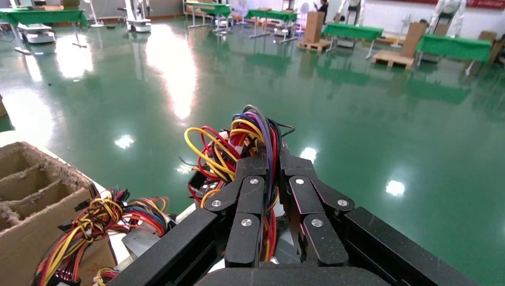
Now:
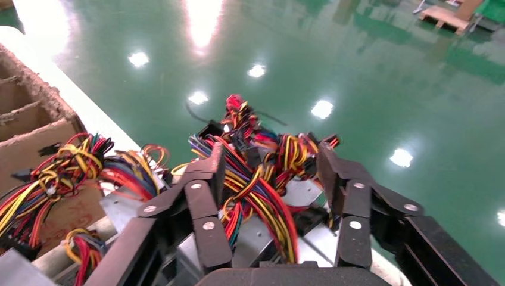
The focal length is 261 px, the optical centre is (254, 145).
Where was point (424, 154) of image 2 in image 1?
[409, 177]
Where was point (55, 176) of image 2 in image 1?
[90, 222]
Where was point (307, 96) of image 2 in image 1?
[292, 145]
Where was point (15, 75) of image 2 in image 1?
[38, 164]
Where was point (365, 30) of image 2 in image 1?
[329, 79]
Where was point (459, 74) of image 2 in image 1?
[420, 101]
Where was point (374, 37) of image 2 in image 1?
[338, 83]
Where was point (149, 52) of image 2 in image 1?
[135, 132]
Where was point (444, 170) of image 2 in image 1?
[432, 188]
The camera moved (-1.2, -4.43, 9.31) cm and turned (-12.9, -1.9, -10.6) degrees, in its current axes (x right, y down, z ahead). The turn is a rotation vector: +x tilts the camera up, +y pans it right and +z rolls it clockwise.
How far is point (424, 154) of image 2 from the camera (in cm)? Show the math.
Match in image 1: (409, 177)
Lens distortion: small
Corrected for the turn = (409, 177) rotated by (12.9, 1.9, 10.6) degrees = (415, 147)
Parallax in x = 415 - 424 = -9 px, too small to triangulate
Depth ≈ 214.4 cm
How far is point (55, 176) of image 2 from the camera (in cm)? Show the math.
Match in image 1: (90, 222)
Lens distortion: small
Corrected for the turn = (90, 222) rotated by (12.9, 1.9, 10.6) degrees = (100, 132)
Parallax in x = 100 - 55 = 45 px
Pixels from centre = 100 - 254 = -154 px
Depth = (focal length · move right - pixels from centre · move ahead) / parallax = (261 · (-1.2) - (-154) · 9.31) / 45 = (-313.2 - (-1433.74)) / 45 = 1120.54 / 45 = 24.9 cm
